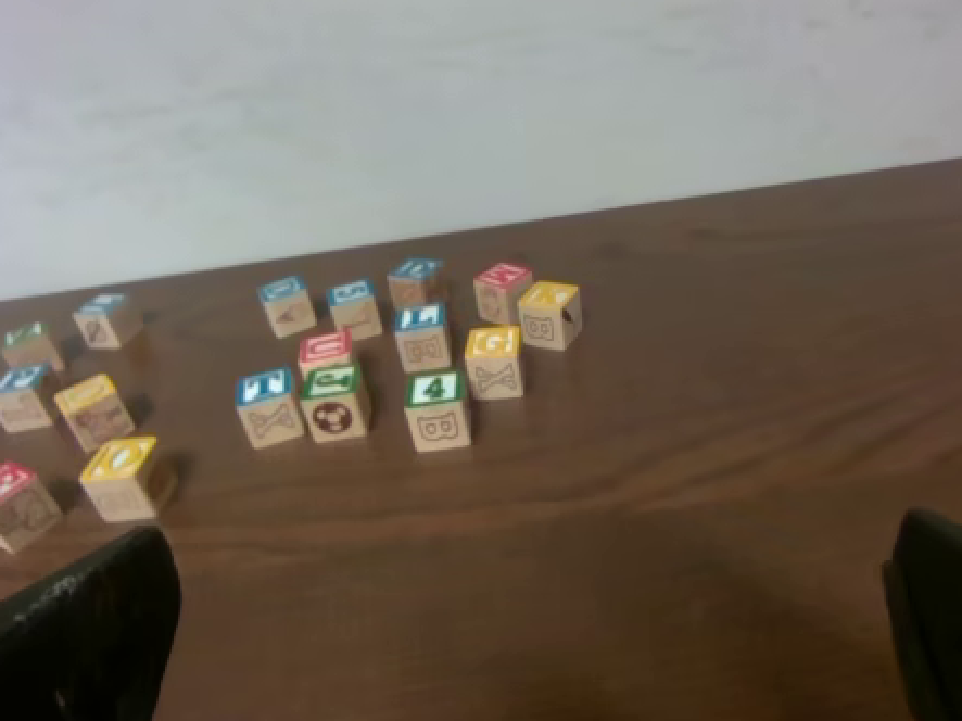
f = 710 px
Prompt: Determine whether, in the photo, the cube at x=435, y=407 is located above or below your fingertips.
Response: above

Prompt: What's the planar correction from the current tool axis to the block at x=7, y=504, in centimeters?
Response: left: 25.1cm / down: 14.9cm

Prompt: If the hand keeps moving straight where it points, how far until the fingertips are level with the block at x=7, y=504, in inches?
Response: 7.9in

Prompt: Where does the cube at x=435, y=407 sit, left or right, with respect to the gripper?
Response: left

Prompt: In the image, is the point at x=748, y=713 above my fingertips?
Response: no

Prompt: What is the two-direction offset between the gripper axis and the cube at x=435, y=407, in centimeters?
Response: left: 4.4cm / down: 11.6cm

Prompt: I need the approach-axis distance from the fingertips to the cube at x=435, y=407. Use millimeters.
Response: 241mm

